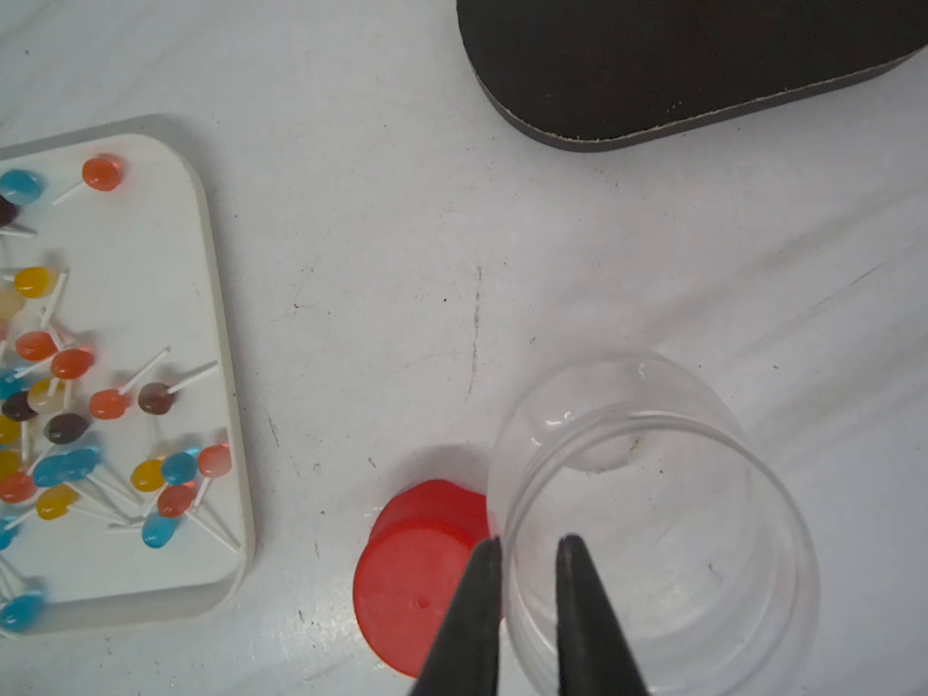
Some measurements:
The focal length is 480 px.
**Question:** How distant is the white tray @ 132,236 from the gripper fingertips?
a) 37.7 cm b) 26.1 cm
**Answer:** b

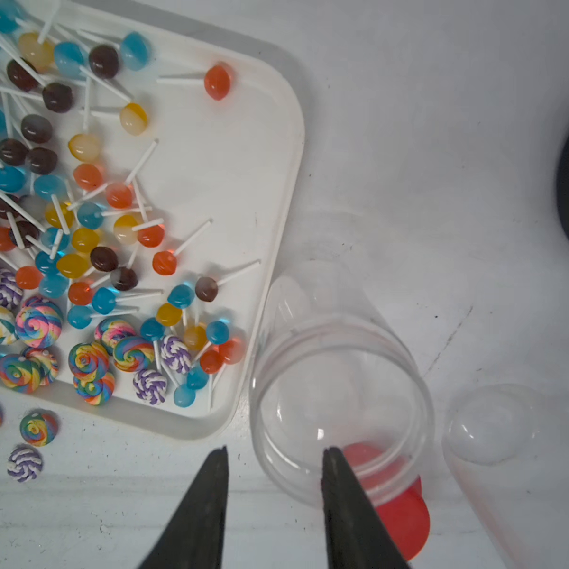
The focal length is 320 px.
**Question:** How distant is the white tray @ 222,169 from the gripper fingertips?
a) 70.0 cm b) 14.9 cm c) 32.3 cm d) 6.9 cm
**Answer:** b

